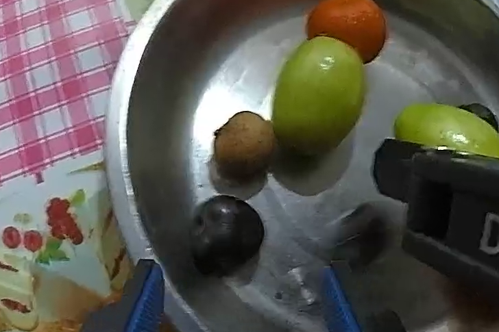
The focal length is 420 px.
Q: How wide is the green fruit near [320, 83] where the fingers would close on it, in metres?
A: around 0.037 m
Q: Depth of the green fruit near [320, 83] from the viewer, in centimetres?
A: around 16.5 cm
